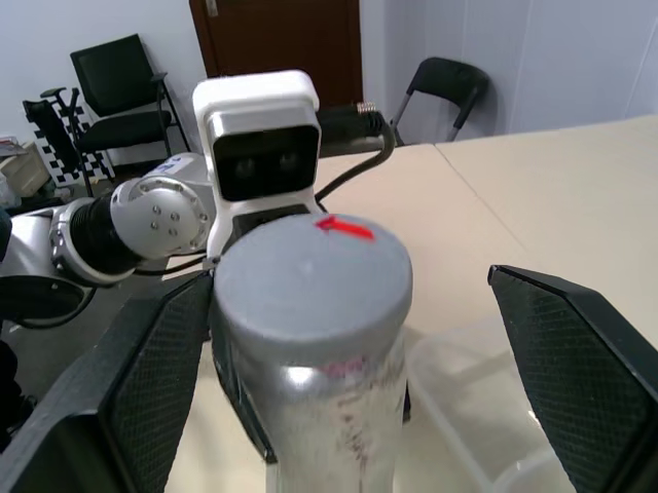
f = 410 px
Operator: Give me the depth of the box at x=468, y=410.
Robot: 0.297 meters.
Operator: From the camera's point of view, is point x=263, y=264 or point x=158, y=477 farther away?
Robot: Point x=263, y=264.
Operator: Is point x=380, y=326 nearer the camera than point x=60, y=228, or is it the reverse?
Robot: Point x=380, y=326.
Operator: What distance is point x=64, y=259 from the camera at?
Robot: 0.275 meters.
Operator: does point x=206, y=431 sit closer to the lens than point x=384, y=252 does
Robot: No.
